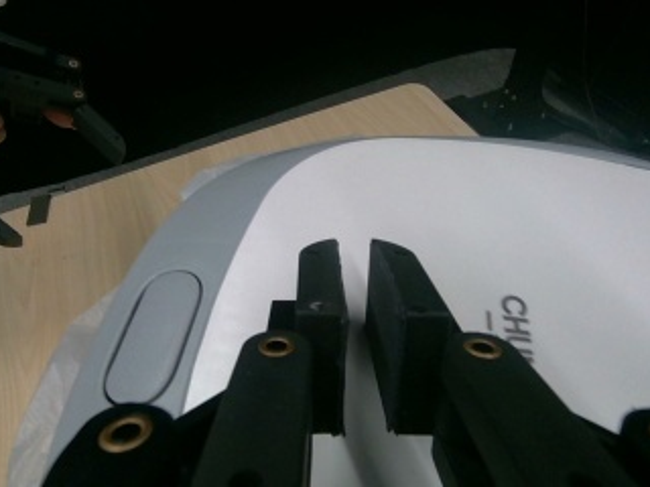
The estimated depth of pixel [238, 337] from the camera is 11 cm.
The distance from the camera to pixel [338, 185] is 16 cm.
Going straight from pixel [561, 352] to pixel [94, 226] covers 49 cm.
The estimated depth of pixel [561, 352] from the camera is 11 cm.
Measured in 3D, the distance from pixel [332, 86] to pixel [425, 366] is 135 cm.
